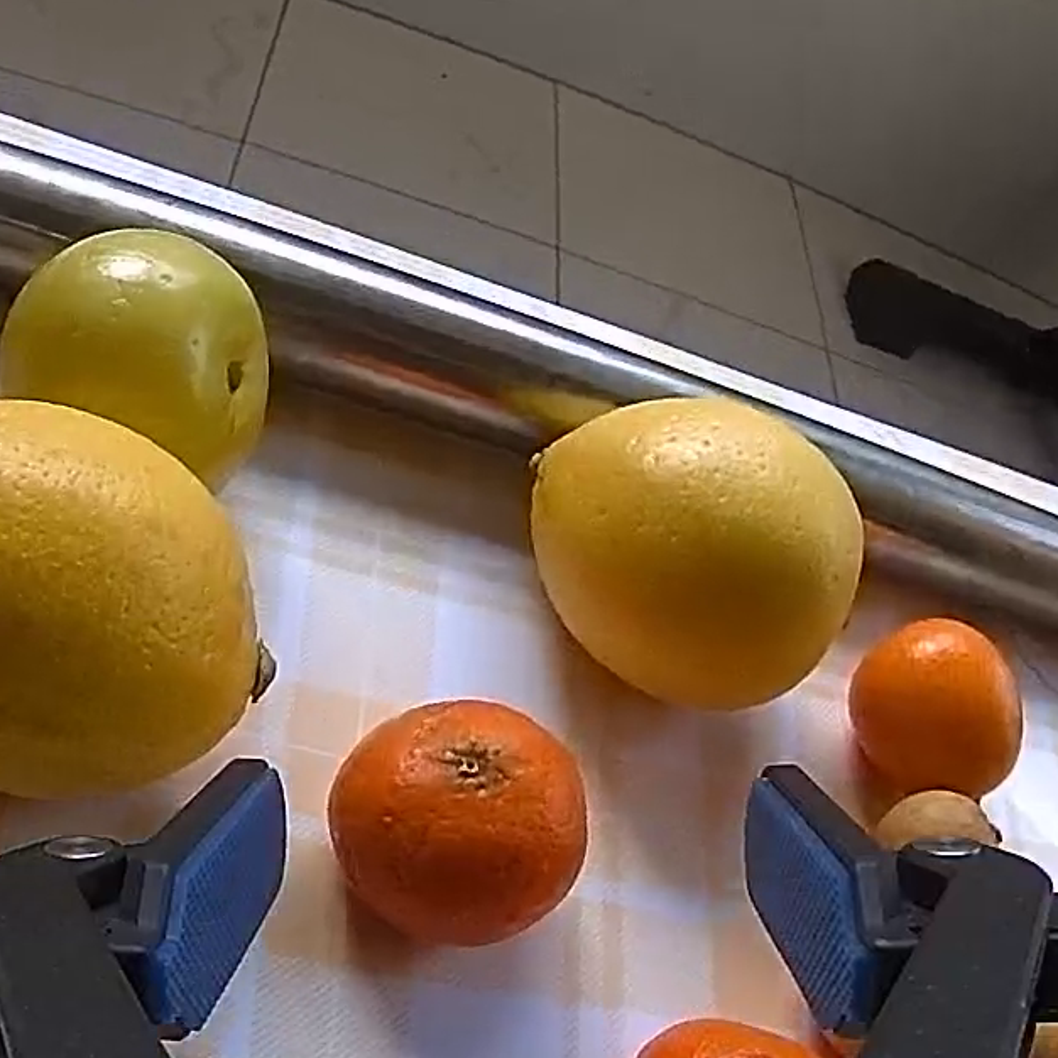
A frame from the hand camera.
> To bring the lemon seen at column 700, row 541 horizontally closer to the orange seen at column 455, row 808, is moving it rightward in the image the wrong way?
Yes.
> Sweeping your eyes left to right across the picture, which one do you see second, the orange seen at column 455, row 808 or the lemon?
The lemon.
